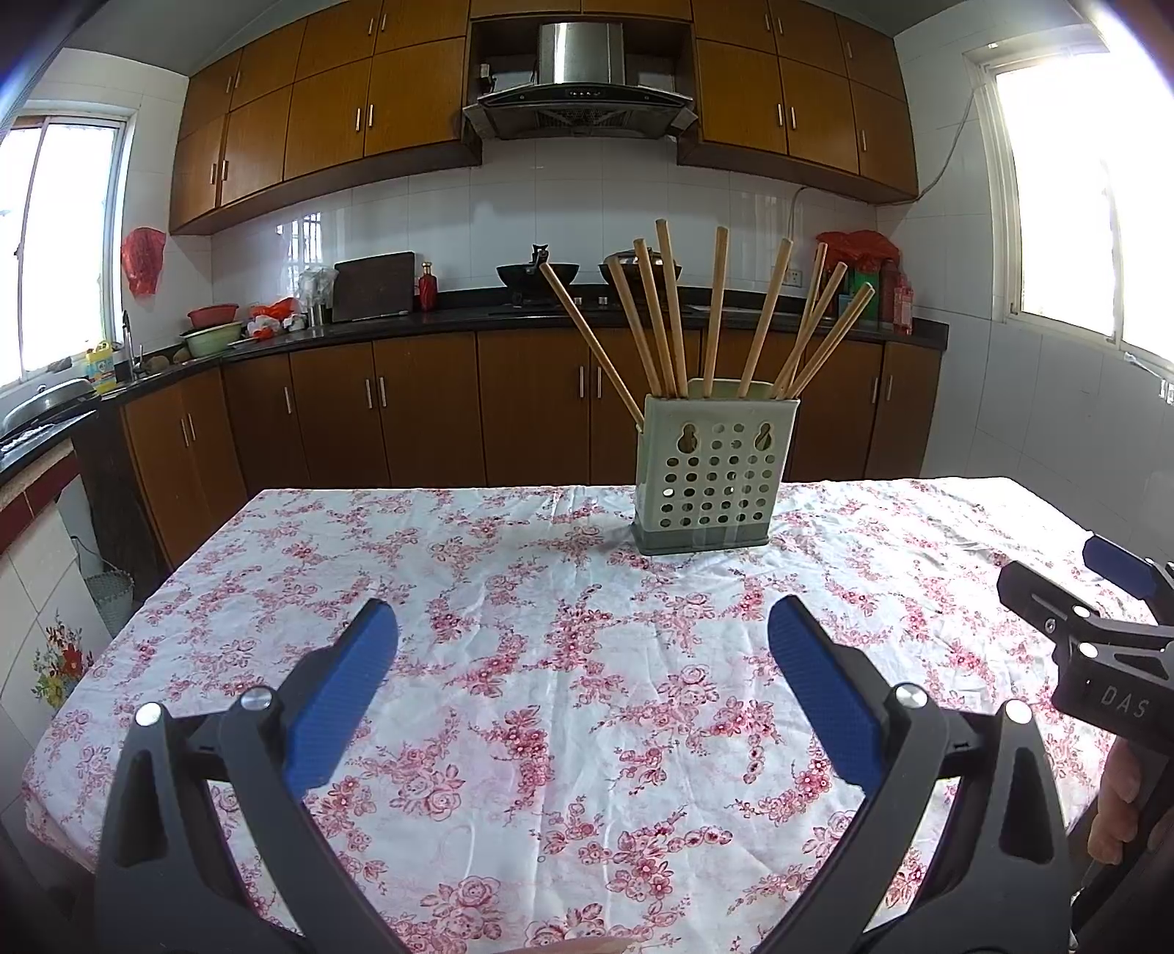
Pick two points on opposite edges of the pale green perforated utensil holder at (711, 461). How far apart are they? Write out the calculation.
Real size ≈ 15.5 cm
Edges: (710, 549), (721, 379)
Apparent size = √((721 − 710)² + (549 − 379)²) = 170 px
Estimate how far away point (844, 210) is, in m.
1.730
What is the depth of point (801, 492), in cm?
50.6
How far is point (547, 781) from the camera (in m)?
0.194
